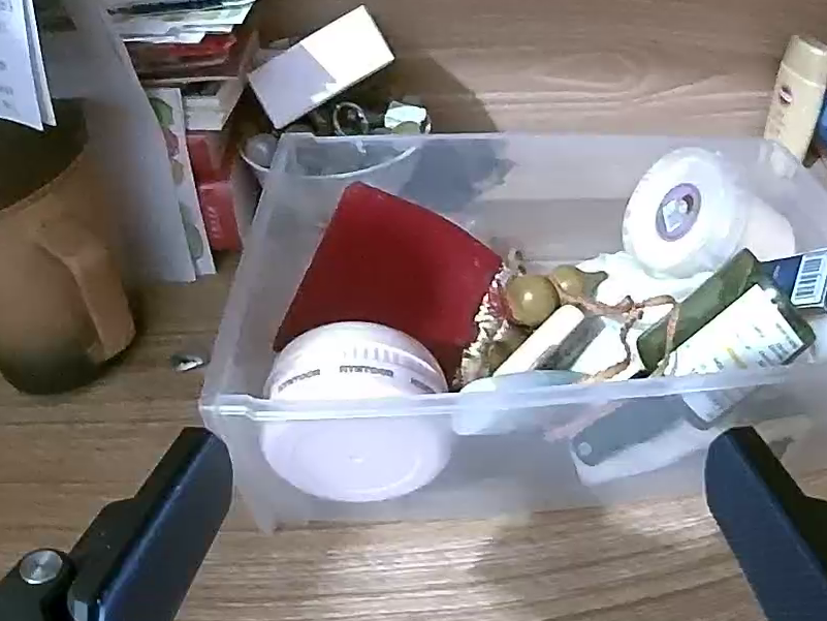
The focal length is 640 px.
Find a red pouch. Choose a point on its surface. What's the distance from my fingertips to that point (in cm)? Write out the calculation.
Where the fingertips would meet: pixel (468, 428), depth ≈ 13.1 cm
Red pouch: pixel (391, 266), depth ≈ 24.3 cm
Forward = object depth - fingertip depth = 24.3 - 13.1 = 11.2 cm
Right of the fingertips ≈ -3.0 cm
Down from the fingertips ≈ -3.3 cm
Total distance = √(forward² + right² + down²) = √(11.2² + (-3.0)² + (-3.3)²) = 12.1 cm
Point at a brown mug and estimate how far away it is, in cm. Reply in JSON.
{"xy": [30, 255], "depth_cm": 20.1}
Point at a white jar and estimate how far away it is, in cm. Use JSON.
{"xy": [355, 390], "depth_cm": 17.2}
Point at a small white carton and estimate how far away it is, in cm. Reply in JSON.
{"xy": [319, 64], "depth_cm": 30.2}
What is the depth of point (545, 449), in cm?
18.7
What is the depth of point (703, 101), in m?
0.431
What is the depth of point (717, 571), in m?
0.198
